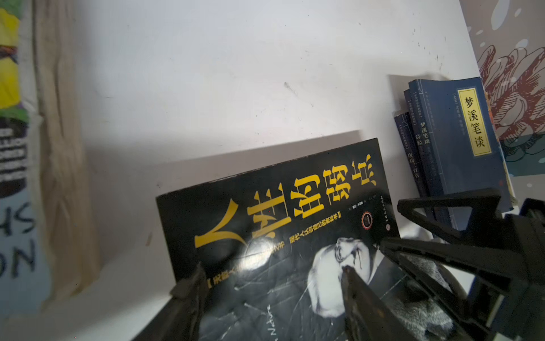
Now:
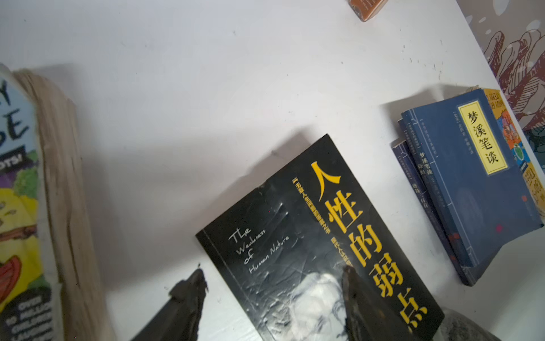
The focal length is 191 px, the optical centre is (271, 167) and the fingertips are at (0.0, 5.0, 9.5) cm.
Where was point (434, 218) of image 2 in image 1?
[422, 188]
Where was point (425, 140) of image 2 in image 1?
[427, 111]
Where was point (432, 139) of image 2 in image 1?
[432, 112]
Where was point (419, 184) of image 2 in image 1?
[414, 154]
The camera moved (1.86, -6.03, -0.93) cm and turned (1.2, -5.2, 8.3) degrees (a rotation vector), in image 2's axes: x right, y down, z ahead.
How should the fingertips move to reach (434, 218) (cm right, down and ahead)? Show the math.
Match in image 1: (422, 188)
Lens distortion: small
Without the rotation = (422, 188) rotated by (-1.2, 5.2, -8.3) degrees = (455, 169)
Disparity in y = 169 − 218 = -49 px
Pixels from centre = 169 − 167 = 2 px
Depth = (focal length × move down − pixels from centre × move ahead) ÷ disparity = (191 × (-6.03) − 2 × (-0.93)) ÷ (-49) = (-1151.73 − (-1.86)) ÷ (-49) = -1149.87 ÷ (-49) = 23.5 cm
Right of the camera ≈ 20.2 cm
Down from the camera ≈ 5.9 cm
Offset = (right, down, depth) − fingertips = (20.2, 5.9, 23.5) − (0.0, 5.0, 9.5) = (20.2, 0.9, 14.0) cm
Would closing now pinch that exact spot? no
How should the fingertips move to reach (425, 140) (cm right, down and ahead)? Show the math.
Match in image 1: (427, 111)
Lens distortion: small
Without the rotation = (427, 111) rotated by (-1.2, 5.2, -8.3) degrees = (446, 86)
Disparity in y = 86 − 140 = -54 px
Pixels from centre = 86 − 167 = -81 px
Depth = (focal length × move down − pixels from centre × move ahead) ÷ disparity = (191 × (-6.03) − (-81) × (-0.93)) ÷ (-54) = (-1151.73 − 75.33) ÷ (-54) = -1227.06 ÷ (-54) = 22.7 cm
Right of the camera = (x − centre x) × depth ÷ focal length = (425 − 271) × 22.7 ÷ 191 = 18.3 cm
Down from the camera = (y − centre y) × depth ÷ focal length = (140 − 167) × 22.7 ÷ 191 = -3.2 cm
Offset = (right, down, depth) − fingertips = (18.3, -3.2, 22.7) − (0.0, 5.0, 9.5) = (18.3, -8.2, 13.2) cm
Would closing now pinch that exact spot? no
